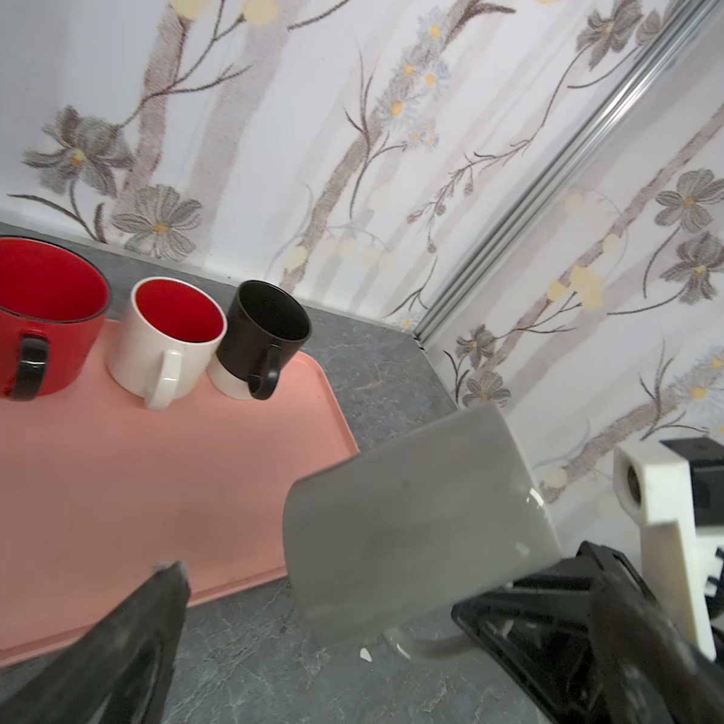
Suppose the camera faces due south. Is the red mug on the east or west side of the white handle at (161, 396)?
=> east
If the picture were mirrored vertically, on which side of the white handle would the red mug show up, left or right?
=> left
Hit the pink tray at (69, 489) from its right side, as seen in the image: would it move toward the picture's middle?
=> no
